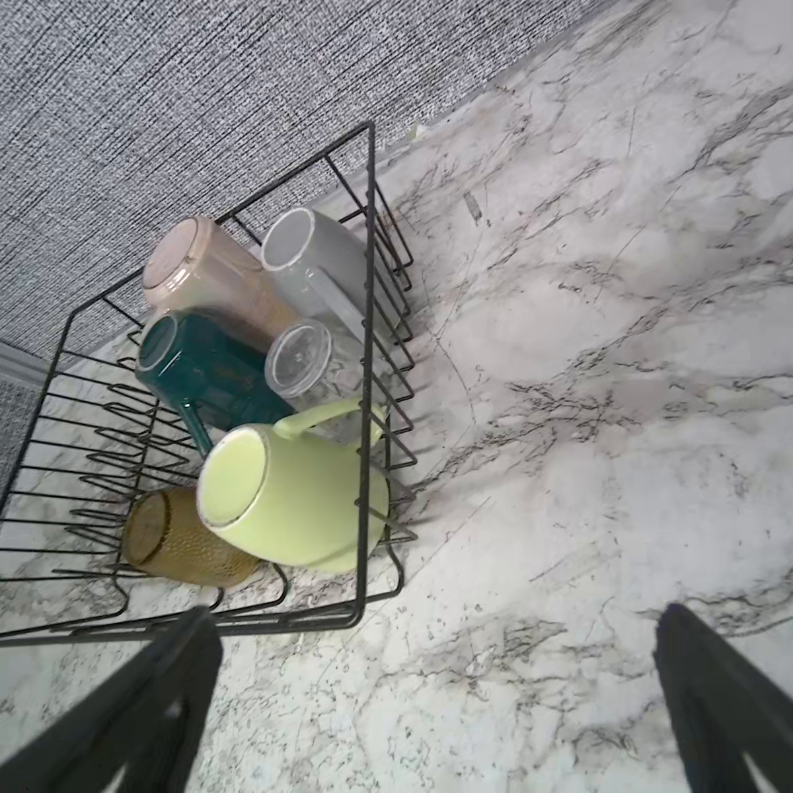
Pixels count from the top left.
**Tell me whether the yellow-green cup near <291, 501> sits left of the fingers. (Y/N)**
Y

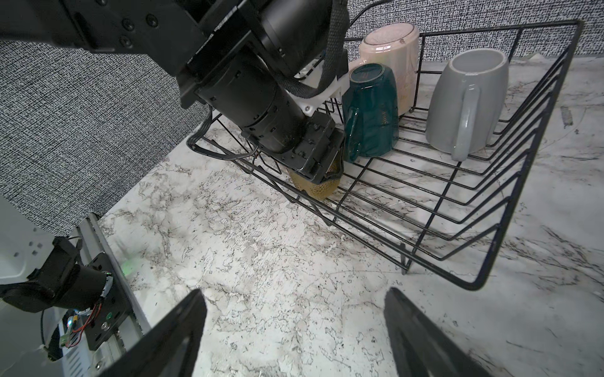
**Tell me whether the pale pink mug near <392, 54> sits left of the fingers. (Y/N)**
N

